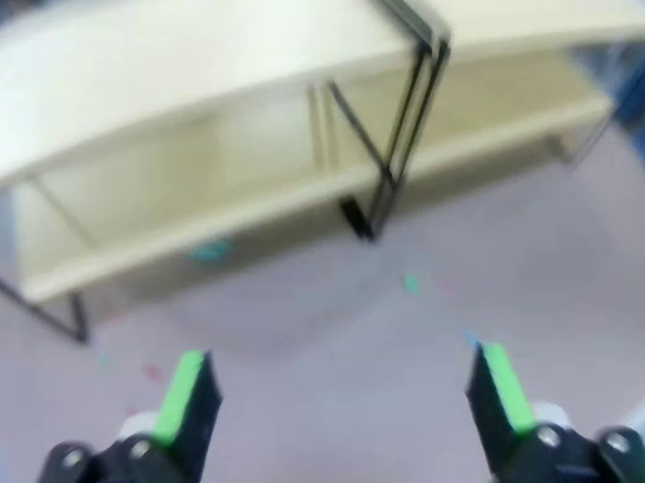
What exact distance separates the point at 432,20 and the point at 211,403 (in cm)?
31.7

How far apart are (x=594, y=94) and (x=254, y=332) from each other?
59.9 cm

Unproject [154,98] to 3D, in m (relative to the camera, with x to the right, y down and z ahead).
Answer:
(-0.113, -0.096, 0.282)

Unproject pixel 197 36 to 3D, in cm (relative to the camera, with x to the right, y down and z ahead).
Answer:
(-9.6, -15.5, 31.4)

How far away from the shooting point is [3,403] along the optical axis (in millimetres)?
479

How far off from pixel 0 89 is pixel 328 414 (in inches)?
19.07

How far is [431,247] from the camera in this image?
62.7 centimetres

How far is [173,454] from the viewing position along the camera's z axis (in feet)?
0.309

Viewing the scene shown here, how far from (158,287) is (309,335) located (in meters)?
0.210

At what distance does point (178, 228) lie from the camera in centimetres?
43.8

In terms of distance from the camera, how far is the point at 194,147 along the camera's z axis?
0.484 m

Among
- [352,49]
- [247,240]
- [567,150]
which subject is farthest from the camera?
[567,150]

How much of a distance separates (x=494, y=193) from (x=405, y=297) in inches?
9.18

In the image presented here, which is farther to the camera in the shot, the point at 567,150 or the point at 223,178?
the point at 567,150

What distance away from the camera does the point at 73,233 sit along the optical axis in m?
0.427

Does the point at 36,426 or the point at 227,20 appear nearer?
the point at 227,20

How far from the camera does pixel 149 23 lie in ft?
1.056

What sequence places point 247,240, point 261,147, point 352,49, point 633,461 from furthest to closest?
point 247,240 → point 261,147 → point 352,49 → point 633,461

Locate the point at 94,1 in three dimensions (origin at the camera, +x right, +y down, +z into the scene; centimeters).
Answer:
(-20.9, -21.7, 33.8)

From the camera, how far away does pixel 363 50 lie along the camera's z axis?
0.314 metres

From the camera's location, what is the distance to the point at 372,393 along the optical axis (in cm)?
53.6

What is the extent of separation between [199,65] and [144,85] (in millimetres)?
42
